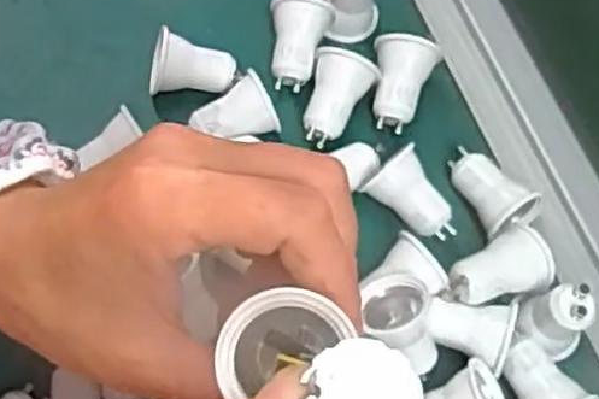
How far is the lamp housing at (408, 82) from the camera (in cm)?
42.3
